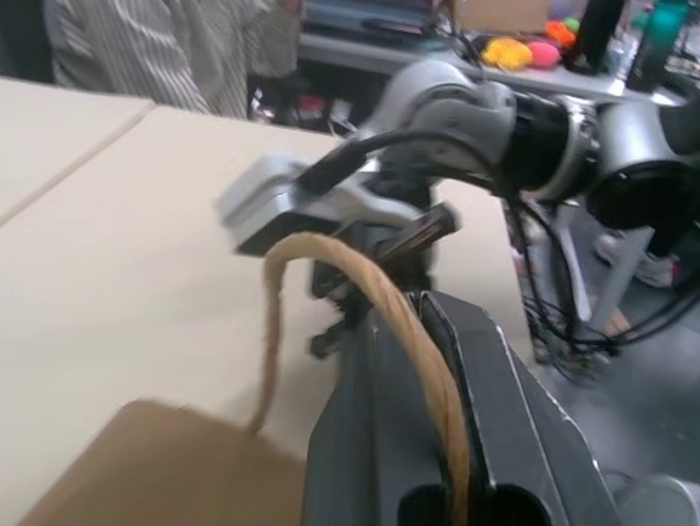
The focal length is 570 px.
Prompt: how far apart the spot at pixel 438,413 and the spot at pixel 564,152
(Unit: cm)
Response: That's roughly 30.6 cm.

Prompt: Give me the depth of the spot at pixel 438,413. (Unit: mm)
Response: About 63 mm from the camera.

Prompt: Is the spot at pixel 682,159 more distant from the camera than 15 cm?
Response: Yes.

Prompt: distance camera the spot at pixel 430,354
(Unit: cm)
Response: Estimated at 6.8 cm.

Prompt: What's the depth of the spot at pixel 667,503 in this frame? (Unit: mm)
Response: Close to 390 mm.

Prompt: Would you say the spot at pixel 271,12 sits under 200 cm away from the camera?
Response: Yes.

